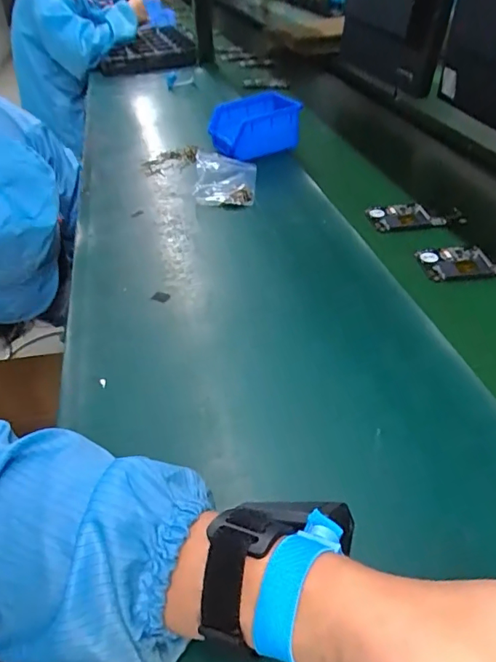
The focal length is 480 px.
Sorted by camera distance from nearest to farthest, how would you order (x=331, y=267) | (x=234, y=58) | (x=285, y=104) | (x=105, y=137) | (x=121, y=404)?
(x=121, y=404) < (x=331, y=267) < (x=285, y=104) < (x=105, y=137) < (x=234, y=58)

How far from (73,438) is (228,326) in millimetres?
216

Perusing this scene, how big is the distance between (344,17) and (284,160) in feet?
2.501

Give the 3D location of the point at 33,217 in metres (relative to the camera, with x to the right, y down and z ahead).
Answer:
(-0.272, -0.144, 0.611)

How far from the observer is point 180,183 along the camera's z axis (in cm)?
76.3

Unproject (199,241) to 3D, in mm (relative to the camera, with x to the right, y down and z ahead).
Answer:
(-63, -117, 626)

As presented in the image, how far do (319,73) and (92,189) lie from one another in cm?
83.2

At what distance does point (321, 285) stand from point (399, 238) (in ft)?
0.481

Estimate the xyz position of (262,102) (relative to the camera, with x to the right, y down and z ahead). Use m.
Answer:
(0.024, -0.385, 0.813)

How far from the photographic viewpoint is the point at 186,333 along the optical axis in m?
0.496

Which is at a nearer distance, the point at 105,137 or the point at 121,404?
the point at 121,404

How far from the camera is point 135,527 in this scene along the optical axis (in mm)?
243

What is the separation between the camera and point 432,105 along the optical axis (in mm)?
948

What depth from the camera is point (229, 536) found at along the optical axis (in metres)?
0.240

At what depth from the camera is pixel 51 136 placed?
806mm

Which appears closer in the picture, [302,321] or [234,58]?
[302,321]

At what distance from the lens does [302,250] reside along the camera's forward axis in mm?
608

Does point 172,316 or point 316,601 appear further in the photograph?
point 172,316

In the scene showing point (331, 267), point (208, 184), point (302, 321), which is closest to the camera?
point (302, 321)

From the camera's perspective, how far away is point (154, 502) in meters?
0.257

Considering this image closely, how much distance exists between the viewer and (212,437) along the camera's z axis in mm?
394

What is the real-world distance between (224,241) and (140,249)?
114 mm

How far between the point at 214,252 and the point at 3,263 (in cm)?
26.7
